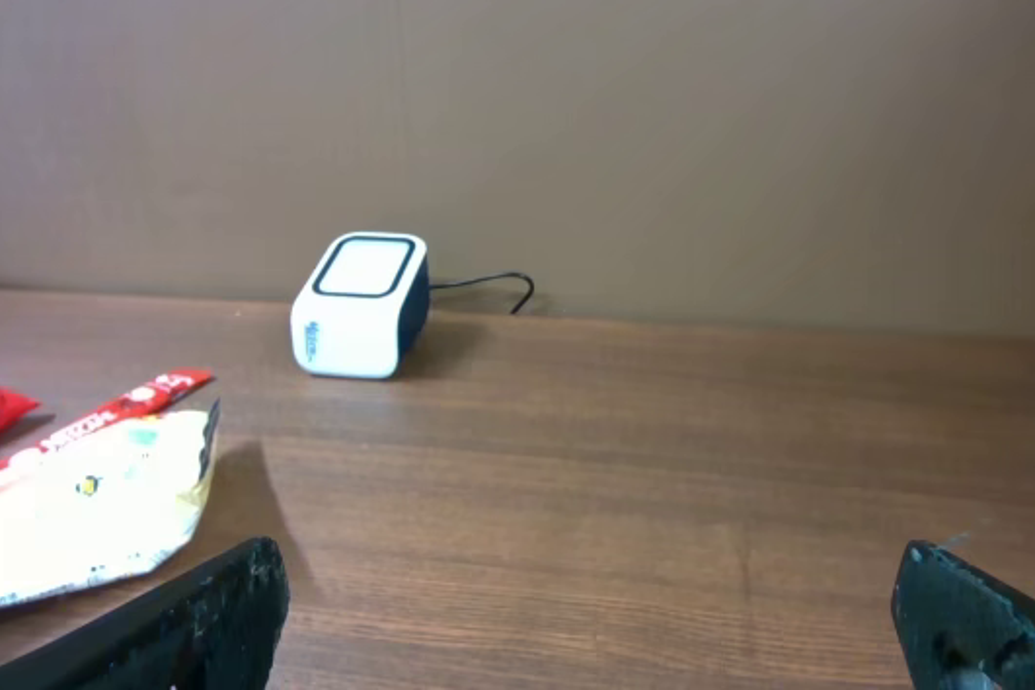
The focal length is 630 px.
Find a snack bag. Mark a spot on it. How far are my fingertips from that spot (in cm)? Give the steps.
Where the fingertips would meet: at (588, 570), depth ≈ 9.5 cm
Snack bag: at (78, 527), depth ≈ 30.8 cm
Ahead = object depth − fingertip depth = 30.8 − 9.5 = 21.3 cm
Right of the fingertips ≈ -25.1 cm
Down from the fingertips ≈ 5.8 cm
Total distance = √(ahead² + right² + down²) = √(21.3² + (-25.1)² + 5.8²) = 33.4 cm
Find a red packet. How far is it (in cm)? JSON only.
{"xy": [153, 396], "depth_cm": 46.9}
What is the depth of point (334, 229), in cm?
62.8
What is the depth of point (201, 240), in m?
0.645
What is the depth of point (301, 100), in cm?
57.6
